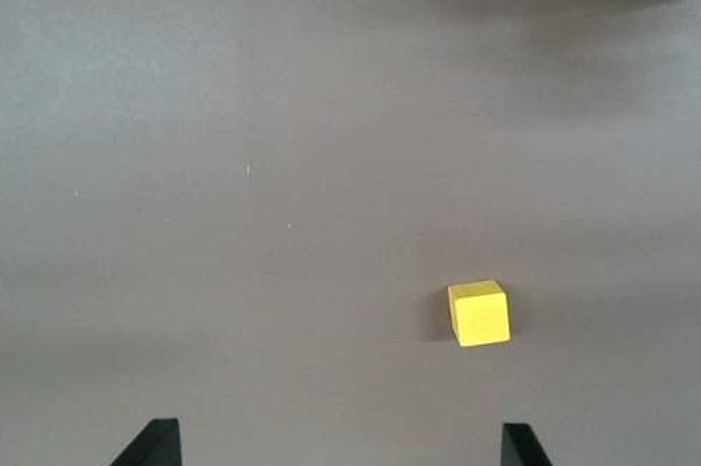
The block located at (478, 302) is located 0.373 metres from the end effector's fingertips.
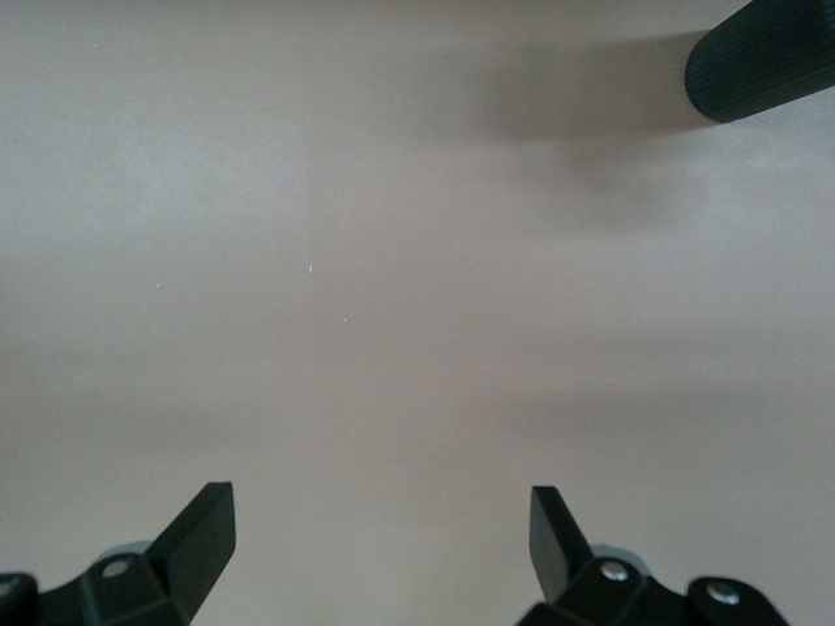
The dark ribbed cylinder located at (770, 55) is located 0.438 metres from the end effector's fingertips.
